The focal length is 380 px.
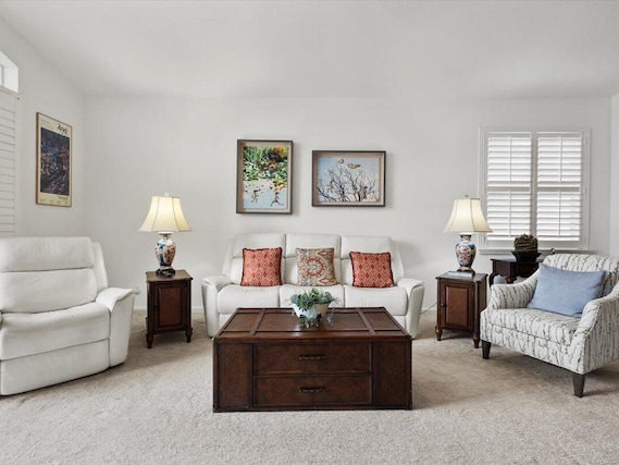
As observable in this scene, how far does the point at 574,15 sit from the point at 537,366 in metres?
2.95

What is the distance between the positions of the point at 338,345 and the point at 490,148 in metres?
3.53

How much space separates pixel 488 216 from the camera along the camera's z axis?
4614mm

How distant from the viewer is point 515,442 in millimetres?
1909

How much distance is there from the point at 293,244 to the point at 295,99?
5.92 ft

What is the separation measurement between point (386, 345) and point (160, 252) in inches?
98.7

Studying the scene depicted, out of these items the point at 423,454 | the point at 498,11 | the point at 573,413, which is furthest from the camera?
the point at 498,11

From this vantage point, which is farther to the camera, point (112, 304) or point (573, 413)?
point (112, 304)

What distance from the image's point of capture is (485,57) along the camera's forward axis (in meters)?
3.73

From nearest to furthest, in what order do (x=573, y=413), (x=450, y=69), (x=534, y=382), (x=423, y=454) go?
1. (x=423, y=454)
2. (x=573, y=413)
3. (x=534, y=382)
4. (x=450, y=69)

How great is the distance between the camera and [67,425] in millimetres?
2084

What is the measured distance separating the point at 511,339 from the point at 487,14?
269cm

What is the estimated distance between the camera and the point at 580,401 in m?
2.35

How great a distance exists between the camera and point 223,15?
324 centimetres

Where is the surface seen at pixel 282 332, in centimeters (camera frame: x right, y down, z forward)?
(-17, 63, 235)

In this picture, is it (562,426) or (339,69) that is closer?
(562,426)

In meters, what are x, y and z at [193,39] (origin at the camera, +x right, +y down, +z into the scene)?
(-1.09, -1.81, 3.55)

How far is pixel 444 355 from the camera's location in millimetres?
3191

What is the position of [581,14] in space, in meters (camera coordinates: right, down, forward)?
(2.32, -1.85, 3.18)

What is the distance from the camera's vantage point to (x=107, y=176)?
181 inches

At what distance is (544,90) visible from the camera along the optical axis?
14.3 ft

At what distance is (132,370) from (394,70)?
3.75 metres
